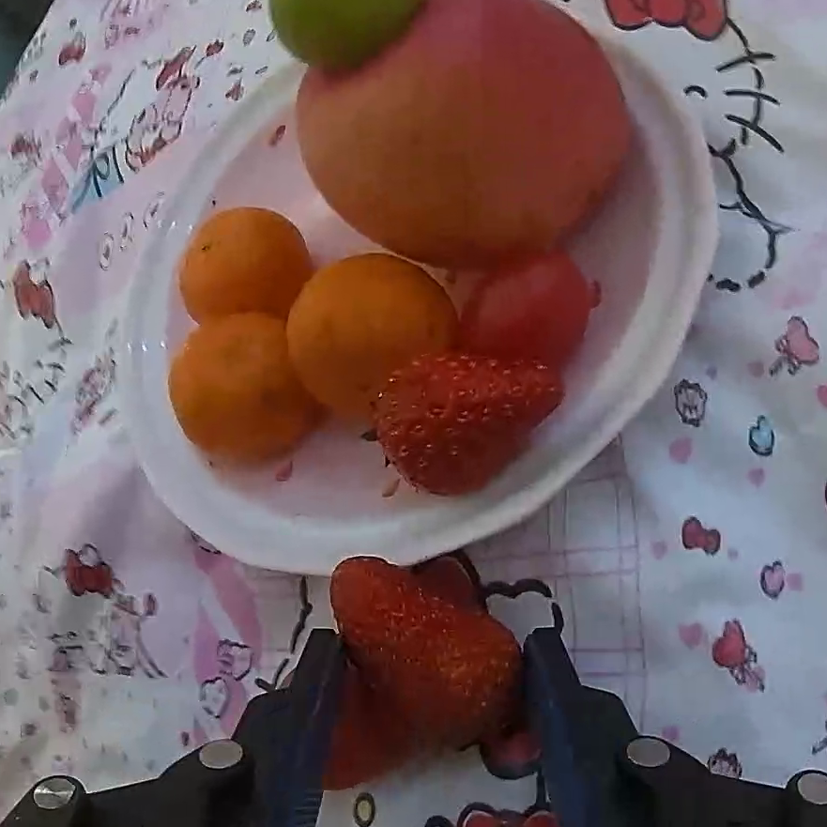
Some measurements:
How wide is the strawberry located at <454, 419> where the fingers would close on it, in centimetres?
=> 3.0 cm
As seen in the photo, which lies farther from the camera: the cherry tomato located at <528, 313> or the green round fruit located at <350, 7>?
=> the cherry tomato
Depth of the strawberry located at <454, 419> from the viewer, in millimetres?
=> 111 mm
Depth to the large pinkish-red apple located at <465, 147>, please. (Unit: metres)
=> 0.101 m
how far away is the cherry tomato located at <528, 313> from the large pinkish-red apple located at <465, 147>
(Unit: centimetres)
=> 4.0 cm
